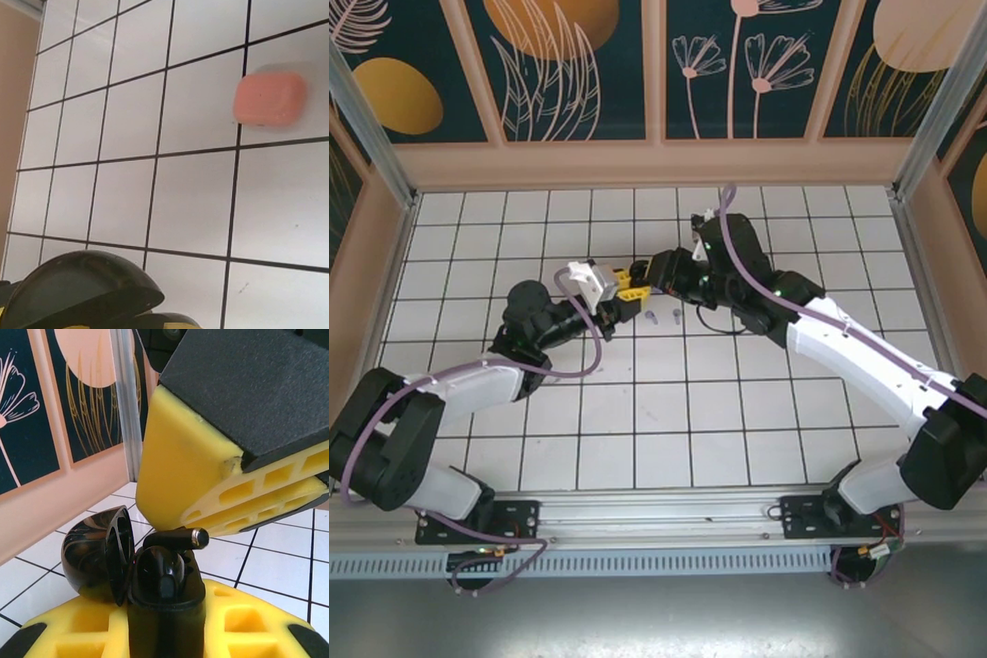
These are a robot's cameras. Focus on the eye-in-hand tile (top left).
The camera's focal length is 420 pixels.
- How far from the camera would you say the closed salmon-orange case at column 271, row 97 is?
Options: 345mm | 193mm | 615mm
- 345mm
- Find the distance between the worktop at column 288, row 197 and the closed salmon-orange case at column 271, row 97.
Options: 298mm | 127mm | 195mm | 83mm
- 83mm
- How broad is the closed salmon-orange case at column 271, row 97?
Options: 60mm | 21mm | 35mm | 12mm
- 60mm
- Find the depth of the worktop at column 288, row 197.
Options: 337mm | 704mm | 161mm
- 337mm
